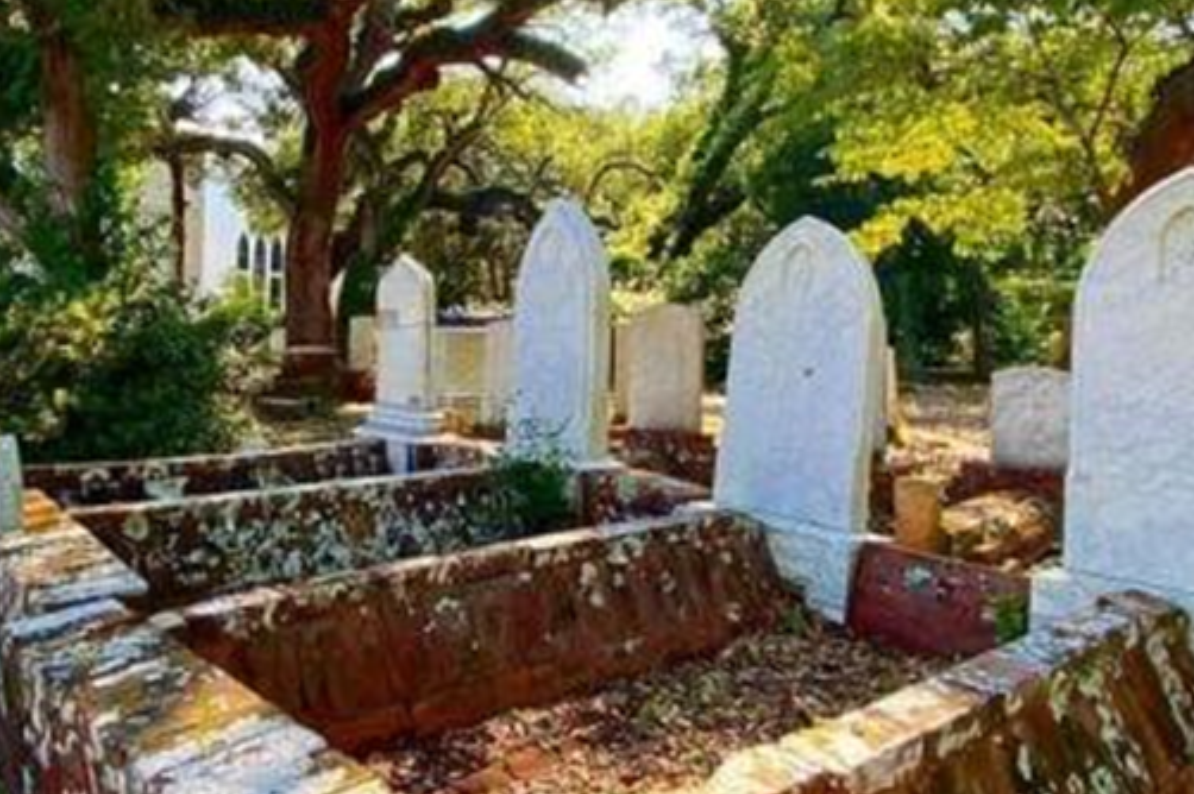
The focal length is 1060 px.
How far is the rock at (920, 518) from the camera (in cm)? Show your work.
Edges: (918, 475), (918, 551)
Physical size ≈ 39.1 cm
Size in pixels = 551 − 475 = 76 px
Distance = focal length × physical size / size in pixels = 1060 × 39.1 / 76 = 545.3 cm
